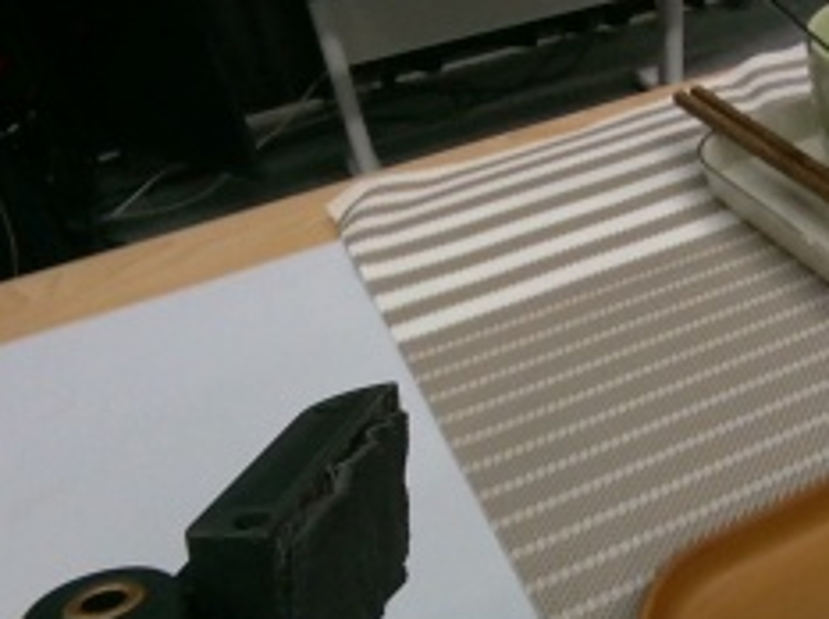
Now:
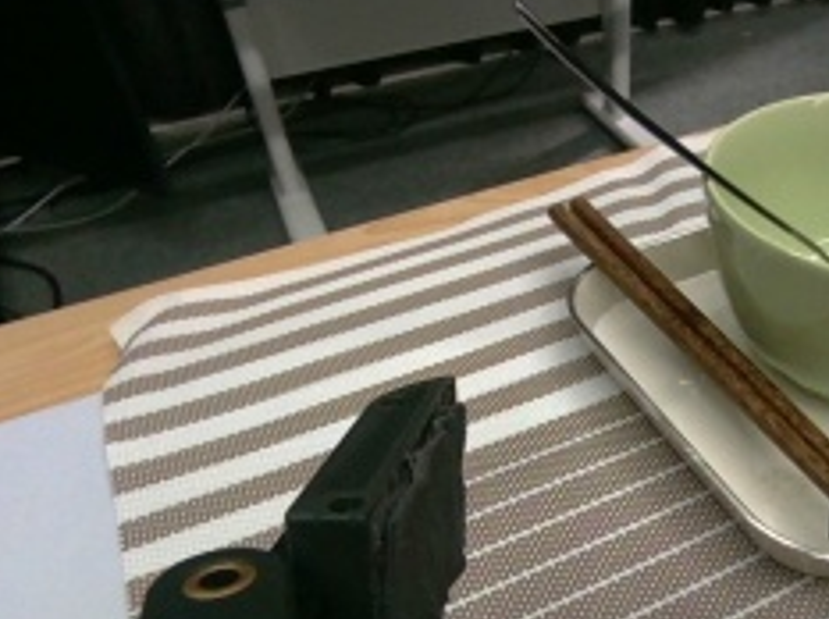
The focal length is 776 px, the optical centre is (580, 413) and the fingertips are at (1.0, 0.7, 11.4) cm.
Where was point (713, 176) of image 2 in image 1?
[815, 39]
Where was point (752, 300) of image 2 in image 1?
out of view
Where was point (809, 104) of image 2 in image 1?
out of view
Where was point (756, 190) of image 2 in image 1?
out of view
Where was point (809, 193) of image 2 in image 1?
out of view
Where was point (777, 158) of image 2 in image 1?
out of view
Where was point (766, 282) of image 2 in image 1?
out of view
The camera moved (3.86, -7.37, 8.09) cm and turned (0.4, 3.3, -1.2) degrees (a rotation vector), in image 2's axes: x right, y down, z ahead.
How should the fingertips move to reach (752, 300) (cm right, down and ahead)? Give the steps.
Same point in image 1: out of view, so can't triangulate
Estimated depth ≈ 22.4 cm
Right of the camera = (x − centre x) × depth / focal length = (752 − 580) × 22.4 / 776 = 5.0 cm
Down from the camera = (y − centre y) × depth / focal length = (300 − 413) × 22.4 / 776 = -3.3 cm
From the fingertips = (right, down, depth) − fingertips = (5.0, -3.3, 22.4) − (1.0, 0.7, 11.4) = (4.0, -4.0, 11.0) cm
Between the fingers? no
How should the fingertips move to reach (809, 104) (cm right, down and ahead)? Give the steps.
Same point in image 1: out of view, so can't triangulate
Estimated depth ≈ 26.5 cm
Right of the camera = (x − centre x) × depth / focal length = (809 − 580) × 26.5 / 776 = 7.8 cm
Down from the camera = (y − centre y) × depth / focal length = (104 − 413) × 26.5 / 776 = -10.6 cm
From the fingertips = (right, down, depth) − fingertips = (7.8, -10.6, 26.5) − (1.0, 0.7, 11.4) = (6.8, -11.3, 15.1) cm
Between the fingers? no
